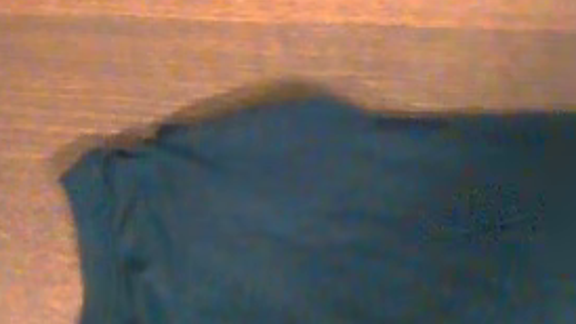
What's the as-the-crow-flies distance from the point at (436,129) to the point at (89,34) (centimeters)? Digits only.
23.3
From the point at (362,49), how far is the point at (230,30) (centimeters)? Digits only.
8.7
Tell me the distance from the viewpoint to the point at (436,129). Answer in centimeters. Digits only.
42.6
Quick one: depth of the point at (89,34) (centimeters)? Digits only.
44.5
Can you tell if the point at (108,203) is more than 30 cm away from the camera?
Yes
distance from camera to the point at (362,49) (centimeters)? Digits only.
43.7
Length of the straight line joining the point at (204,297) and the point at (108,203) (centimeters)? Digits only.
8.3
